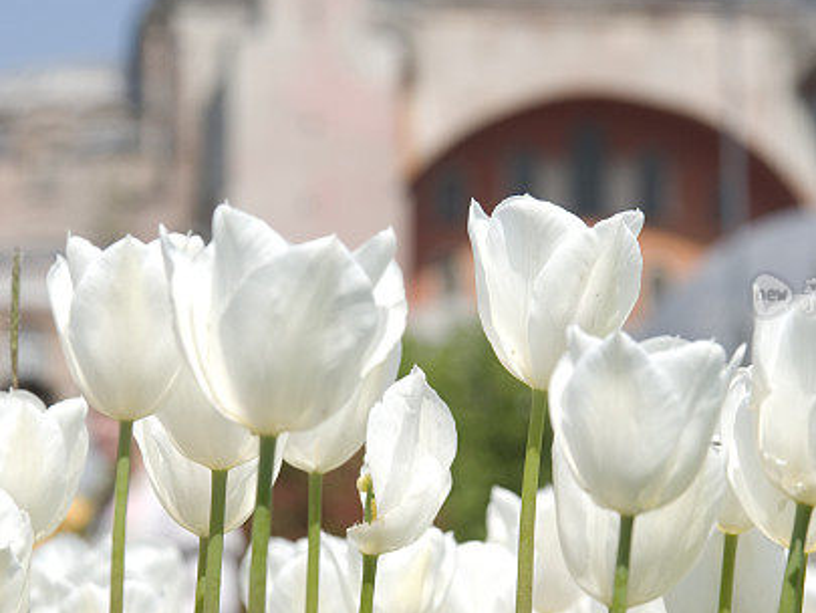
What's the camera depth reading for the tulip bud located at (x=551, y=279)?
4.1ft
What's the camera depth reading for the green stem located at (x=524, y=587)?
4.1ft
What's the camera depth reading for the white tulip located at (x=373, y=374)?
4.1ft
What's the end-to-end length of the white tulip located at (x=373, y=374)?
0.3ft
